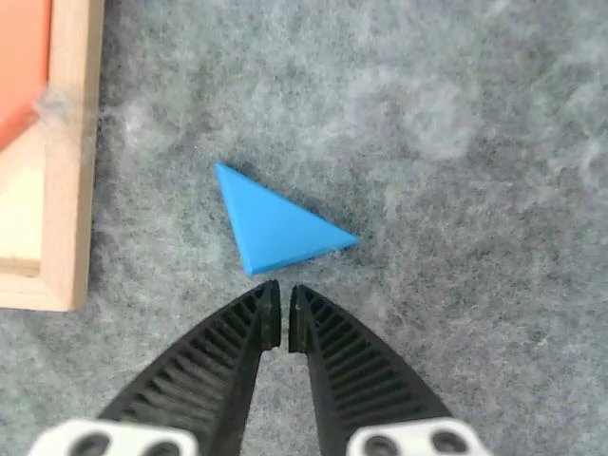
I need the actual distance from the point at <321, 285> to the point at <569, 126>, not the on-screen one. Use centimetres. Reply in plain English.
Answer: roughly 9.0 cm
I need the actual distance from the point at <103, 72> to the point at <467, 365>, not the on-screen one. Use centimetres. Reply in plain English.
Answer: roughly 14.3 cm
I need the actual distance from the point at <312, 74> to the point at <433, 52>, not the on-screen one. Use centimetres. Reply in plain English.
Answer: roughly 3.7 cm
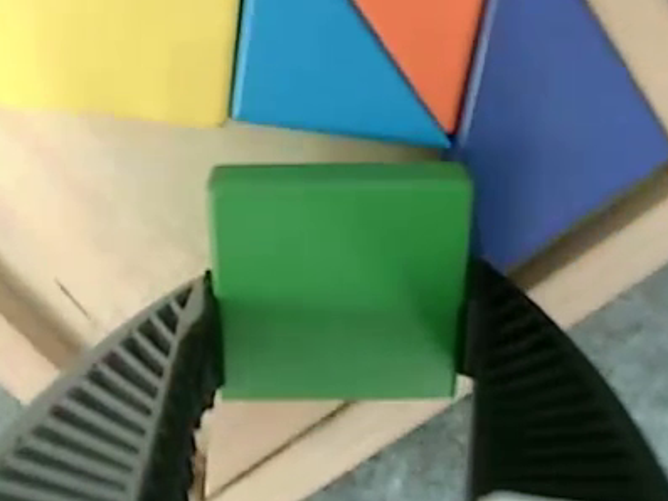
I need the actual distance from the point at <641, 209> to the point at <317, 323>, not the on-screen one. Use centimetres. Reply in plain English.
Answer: roughly 5.5 cm
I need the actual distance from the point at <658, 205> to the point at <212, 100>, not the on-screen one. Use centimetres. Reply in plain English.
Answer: roughly 7.1 cm
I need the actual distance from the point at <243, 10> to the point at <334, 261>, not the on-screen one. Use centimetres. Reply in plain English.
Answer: roughly 3.8 cm
